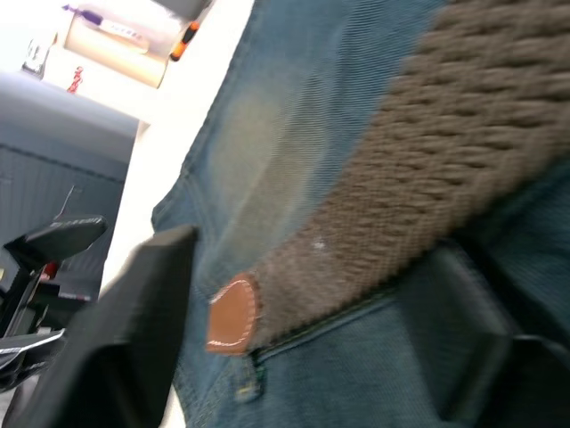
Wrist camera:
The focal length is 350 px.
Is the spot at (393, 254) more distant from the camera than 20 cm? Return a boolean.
False
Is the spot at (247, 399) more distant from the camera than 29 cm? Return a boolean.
False
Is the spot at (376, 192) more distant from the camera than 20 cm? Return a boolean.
False
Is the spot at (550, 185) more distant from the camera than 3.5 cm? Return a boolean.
True
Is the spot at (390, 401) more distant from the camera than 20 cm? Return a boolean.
False
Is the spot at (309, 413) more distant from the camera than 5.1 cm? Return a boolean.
True
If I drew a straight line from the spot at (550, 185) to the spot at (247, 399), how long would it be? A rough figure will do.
12 cm.
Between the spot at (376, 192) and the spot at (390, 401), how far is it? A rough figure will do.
5 cm.
